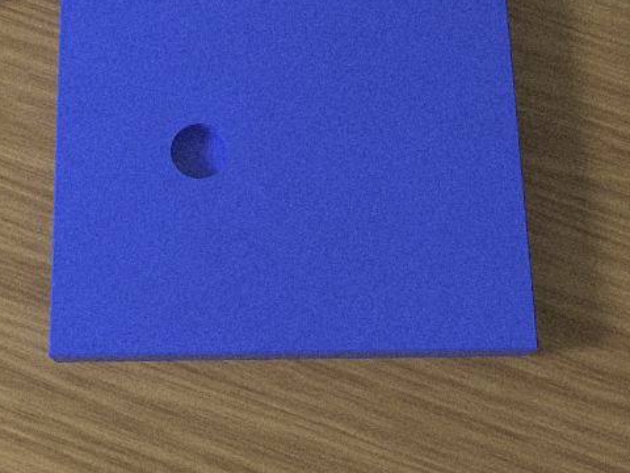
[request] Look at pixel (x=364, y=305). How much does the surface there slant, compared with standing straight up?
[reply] 90 deg
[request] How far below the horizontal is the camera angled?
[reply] 75 deg
